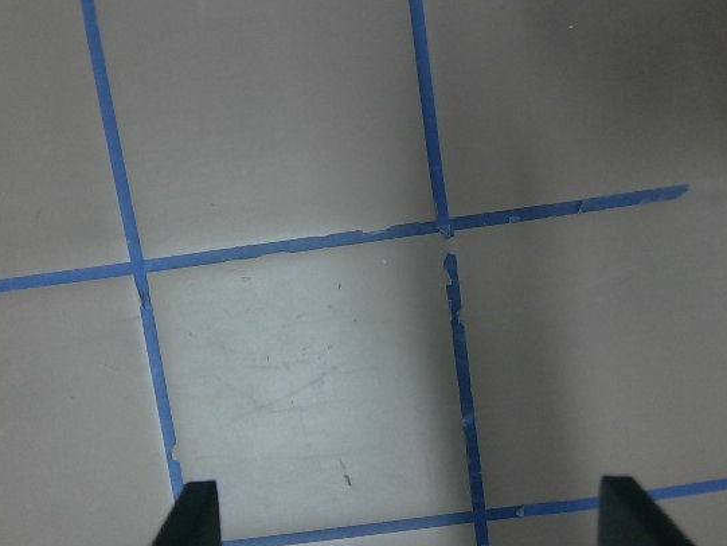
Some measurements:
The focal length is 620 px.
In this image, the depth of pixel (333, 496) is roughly 50.8 centimeters.
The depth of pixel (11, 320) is 48.9 centimeters.
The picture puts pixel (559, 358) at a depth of 49.0 centimeters.
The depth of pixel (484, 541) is 51.3 centimeters.
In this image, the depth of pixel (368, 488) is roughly 50.7 centimeters.
